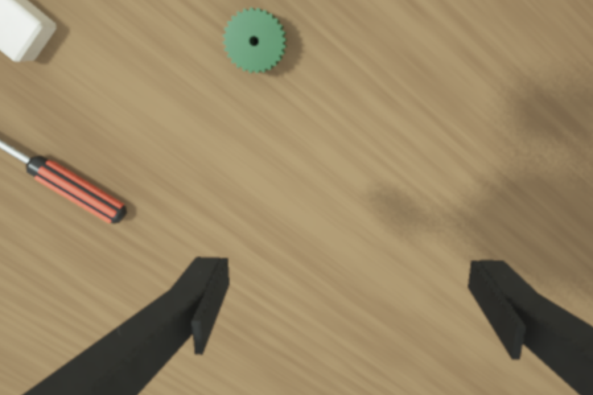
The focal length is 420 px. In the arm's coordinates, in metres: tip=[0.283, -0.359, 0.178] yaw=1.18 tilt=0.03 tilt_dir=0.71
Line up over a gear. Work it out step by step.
Gear: at (243, 40)
Spot straight below the gripper: (328, 152)
Error right in the image ≈ -0.053 m
Error up in the image ≈ 0.076 m
Image right, in the arm's axes = (cos(yaw), sin(yaw)) = (cos(1.18), sin(1.18)) = (0.381, 0.925)
Image up, in the arm's axes = (-sin(yaw), cos(yaw)) = (-0.925, 0.381)
Move = error right · image right + error up · image up = -0.053 · (0.381, 0.925) + 0.076 · (-0.925, 0.381) = (-0.090, -0.020) m
Goal = tip + move = (0.283, -0.359) + (-0.090, -0.020) = (0.193, -0.379) m
Length of the move = √((-0.090)² + (-0.020)²) = 0.092 m
Already lined up (within 0.02 m)? 0.092 ≥ 0.02, so no
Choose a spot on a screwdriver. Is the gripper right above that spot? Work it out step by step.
Screwdriver: at (56, 177)
Spot straight below the gripper: (328, 152)
Error right in the image ≈ -0.185 m
Error up in the image ≈ -0.012 m
Image right, in the arm's axes = (cos(yaw), sin(yaw)) = (cos(1.18), sin(1.18)) = (0.381, 0.925)
Image up, in the arm's axes = (-sin(yaw), cos(yaw)) = (-0.925, 0.381)
Move = error right · image right + error up · image up = -0.185 · (0.381, 0.925) + (-0.012) · (-0.925, 0.381) = (-0.059, -0.176) m
Goal = tip + move = (0.283, -0.359) + (-0.059, -0.176) = (0.224, -0.535) m
Length of the move = √((-0.059)² + (-0.176)²) = 0.186 m
Lined up (within 0.02 m)? 0.186 ≥ 0.02, so no
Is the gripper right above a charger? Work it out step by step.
Charger: at (13, 25)
Spot straight below the gripper: (328, 152)
Error right in the image ≈ -0.189 m
Error up in the image ≈ 0.084 m
Image right, in the arm's axes = (cos(yaw), sin(yaw)) = (cos(1.18), sin(1.18)) = (0.381, 0.925)
Image up, in the arm's axes = (-sin(yaw), cos(yaw)) = (-0.925, 0.381)
Move = error right · image right + error up · image up = -0.189 · (0.381, 0.925) + 0.084 · (-0.925, 0.381) = (-0.150, -0.143) m
Goal = tip + move = (0.283, -0.359) + (-0.150, -0.143) = (0.133, -0.502) m
Length of the move = √((-0.150)² + (-0.143)²) = 0.207 m
Lined up (within 0.02 m)? 0.207 ≥ 0.02, so no
